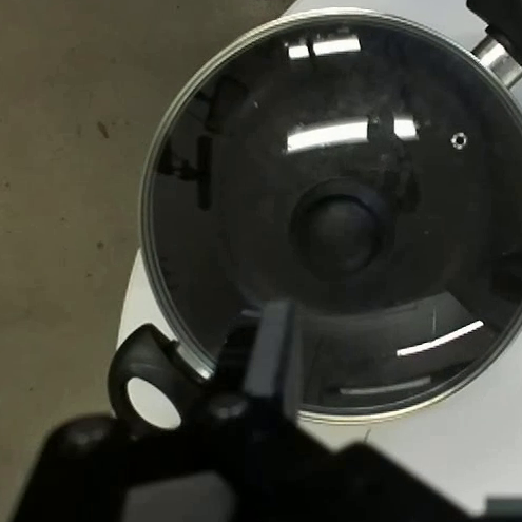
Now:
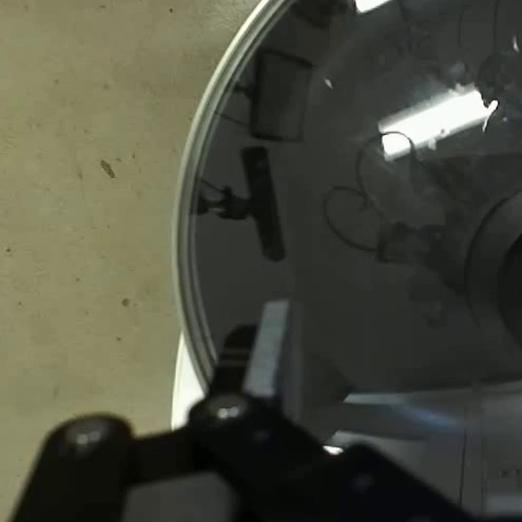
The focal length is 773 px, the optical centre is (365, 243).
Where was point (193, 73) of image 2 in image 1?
[189, 62]
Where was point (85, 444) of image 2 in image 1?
on the gripper
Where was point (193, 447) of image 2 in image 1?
on the gripper
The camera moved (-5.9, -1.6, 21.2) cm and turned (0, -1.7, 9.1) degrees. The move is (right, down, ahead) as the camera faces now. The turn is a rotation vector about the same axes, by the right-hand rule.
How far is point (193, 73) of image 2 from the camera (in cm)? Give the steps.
Same point in image 1: (189, 62)
Lens distortion: small
With the camera's turn undone = (189, 62) rotated by (0, 1.7, -9.1) degrees = (187, 91)
Disparity in y = 91 − 73 = 18 px
Pixels from centre = 91 − 243 = -152 px
Depth = (focal length × move down − pixels from centre × move ahead) / disparity = (773 × (-1.6) − (-152) × 21.2) / 18 = (-1236.8 − (-3222.4)) / 18 = 1985.6 / 18 = 110.3 cm
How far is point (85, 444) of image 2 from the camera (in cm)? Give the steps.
Same point in image 1: it moves with the camera, so can't triangulate
Depth ≈ 10.3 cm
